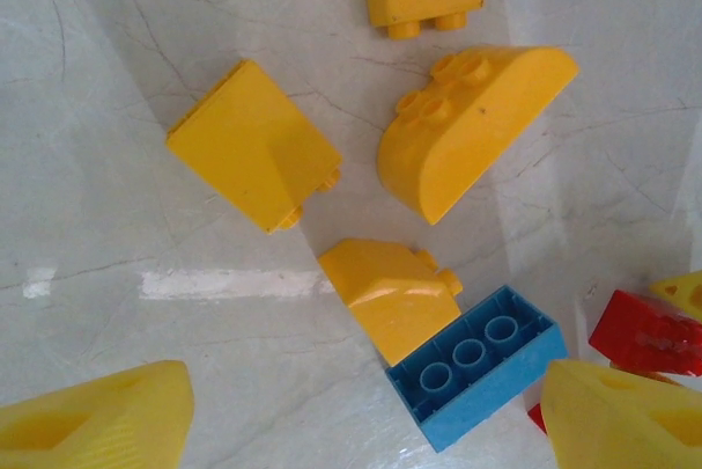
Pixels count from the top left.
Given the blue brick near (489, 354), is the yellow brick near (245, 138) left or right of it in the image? Left.
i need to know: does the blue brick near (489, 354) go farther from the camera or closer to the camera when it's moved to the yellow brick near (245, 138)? Closer.
